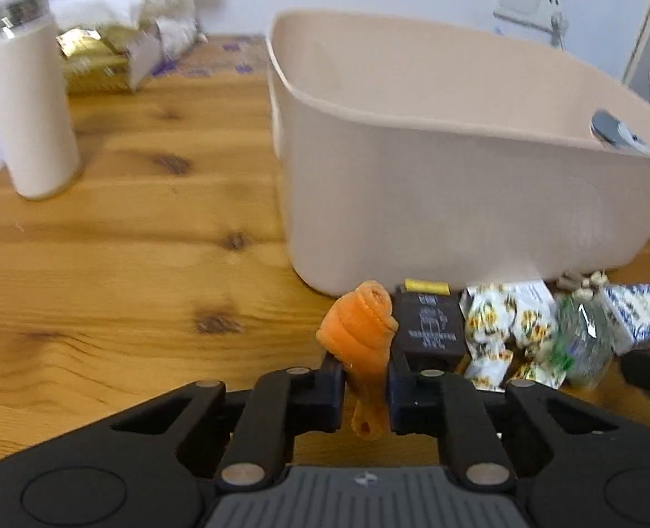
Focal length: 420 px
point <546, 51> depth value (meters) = 0.313
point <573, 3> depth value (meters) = 0.578
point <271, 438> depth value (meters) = 0.073
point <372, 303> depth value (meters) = 0.131
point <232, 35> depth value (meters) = 0.576
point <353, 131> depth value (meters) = 0.145
